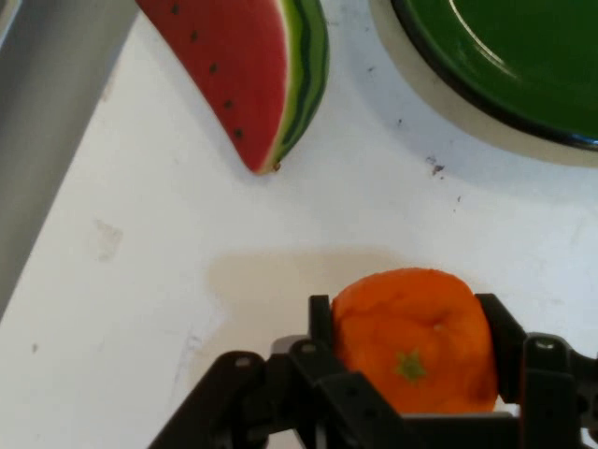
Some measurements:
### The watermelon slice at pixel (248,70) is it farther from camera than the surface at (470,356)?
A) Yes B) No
A

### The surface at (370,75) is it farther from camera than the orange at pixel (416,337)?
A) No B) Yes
B

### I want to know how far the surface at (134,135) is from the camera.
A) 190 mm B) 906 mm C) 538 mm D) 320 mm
D

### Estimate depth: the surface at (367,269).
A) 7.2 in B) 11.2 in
B

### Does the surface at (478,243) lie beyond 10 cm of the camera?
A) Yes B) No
A

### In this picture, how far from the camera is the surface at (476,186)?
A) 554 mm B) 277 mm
B

